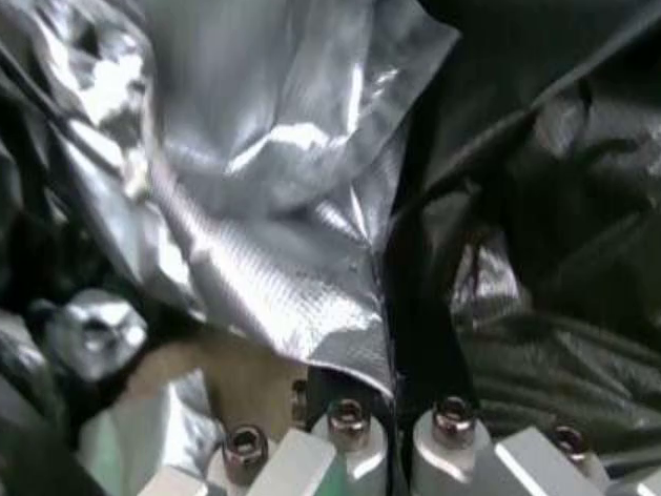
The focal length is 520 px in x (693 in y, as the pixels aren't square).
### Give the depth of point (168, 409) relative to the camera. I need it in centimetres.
Approximately 33.2 cm.

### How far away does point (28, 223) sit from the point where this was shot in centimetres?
Roughly 30.2 cm.

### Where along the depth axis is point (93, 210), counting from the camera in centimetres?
29.5 cm or so.

